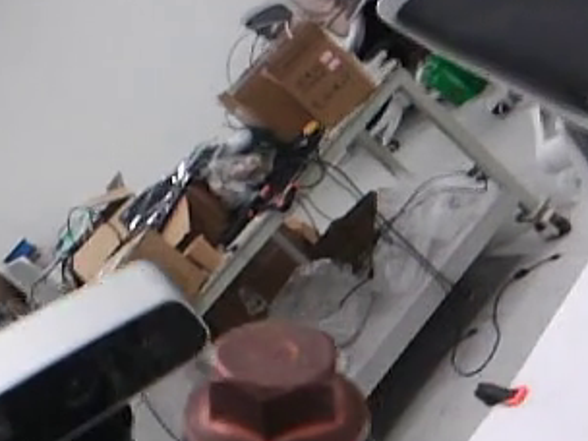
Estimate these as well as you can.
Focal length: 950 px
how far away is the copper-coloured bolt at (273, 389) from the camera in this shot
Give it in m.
About 0.096 meters
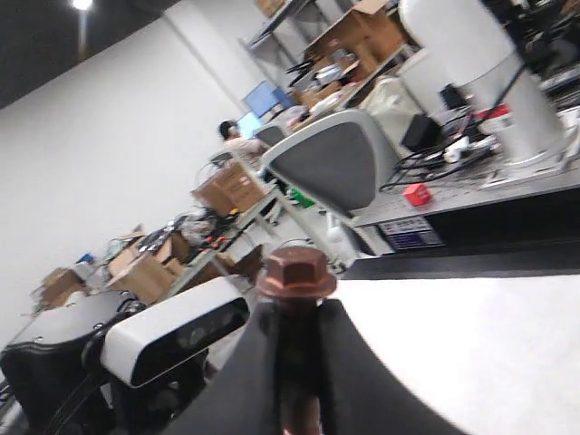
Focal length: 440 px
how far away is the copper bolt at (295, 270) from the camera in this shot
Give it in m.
About 0.102 meters
